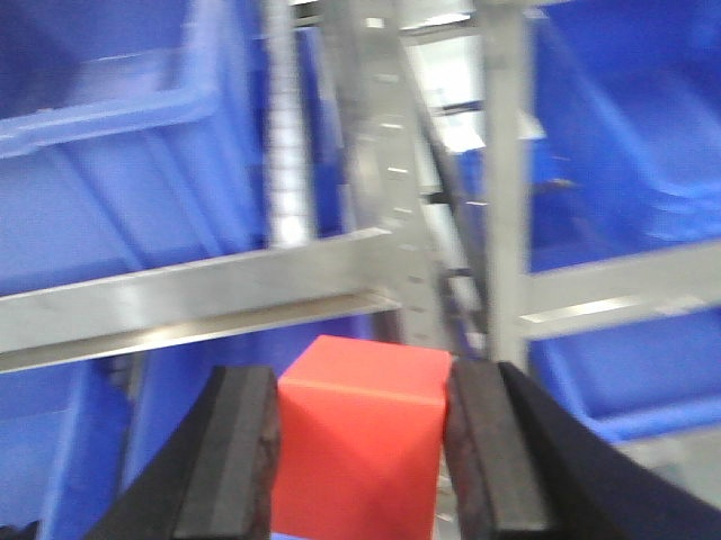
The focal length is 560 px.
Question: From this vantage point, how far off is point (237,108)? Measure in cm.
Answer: 50.6

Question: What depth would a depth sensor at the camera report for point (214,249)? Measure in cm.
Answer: 49.7

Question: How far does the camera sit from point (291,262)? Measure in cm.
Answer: 51.0

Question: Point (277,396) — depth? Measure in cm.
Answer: 10.6

